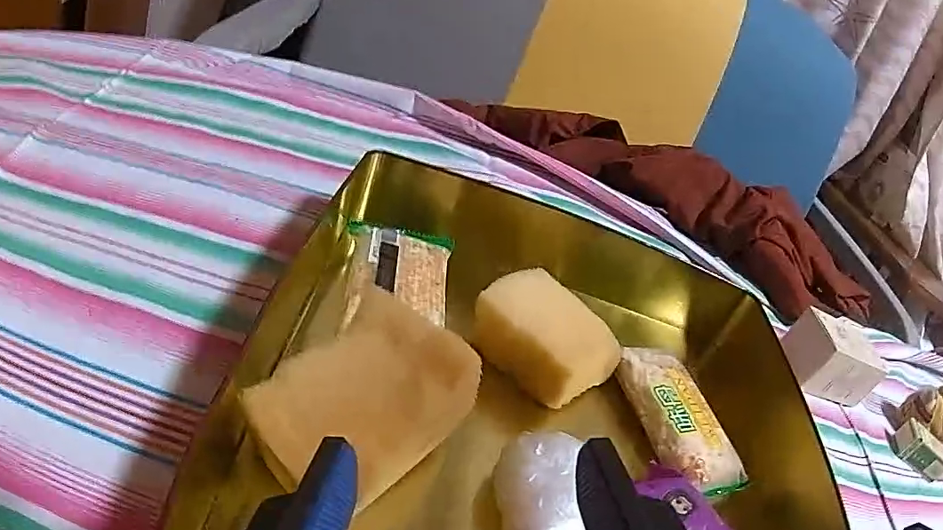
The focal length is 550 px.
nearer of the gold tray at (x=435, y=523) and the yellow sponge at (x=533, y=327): The gold tray.
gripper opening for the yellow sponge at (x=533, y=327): 7.5 centimeters.
